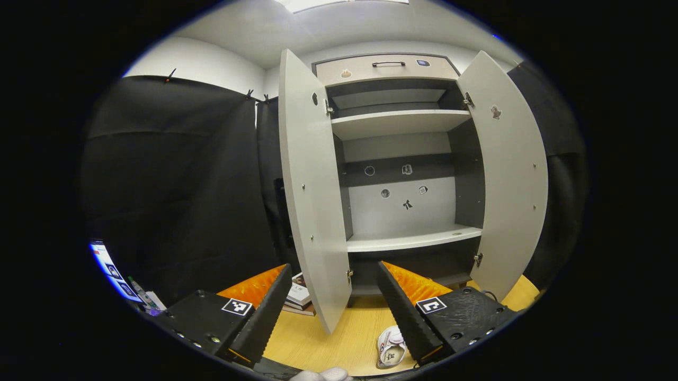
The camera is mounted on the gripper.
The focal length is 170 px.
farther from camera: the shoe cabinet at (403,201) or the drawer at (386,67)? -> shoe cabinet
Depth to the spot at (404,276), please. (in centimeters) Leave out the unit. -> 11.5
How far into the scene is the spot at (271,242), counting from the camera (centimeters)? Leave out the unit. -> 110.4
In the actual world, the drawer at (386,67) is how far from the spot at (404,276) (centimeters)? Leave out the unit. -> 69.6
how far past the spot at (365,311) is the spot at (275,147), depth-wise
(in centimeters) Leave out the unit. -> 57.9
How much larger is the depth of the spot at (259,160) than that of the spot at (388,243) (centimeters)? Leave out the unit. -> 59.5
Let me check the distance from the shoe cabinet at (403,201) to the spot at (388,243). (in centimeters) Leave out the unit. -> 25.9
